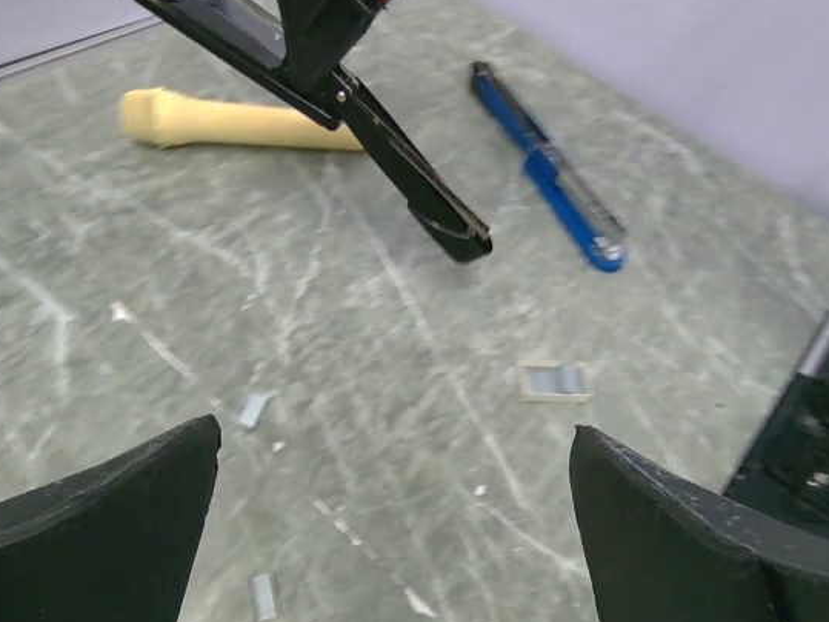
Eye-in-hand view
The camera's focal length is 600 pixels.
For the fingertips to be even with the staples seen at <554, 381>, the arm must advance 0.210 m.
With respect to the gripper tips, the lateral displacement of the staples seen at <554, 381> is 0.110 m to the right.
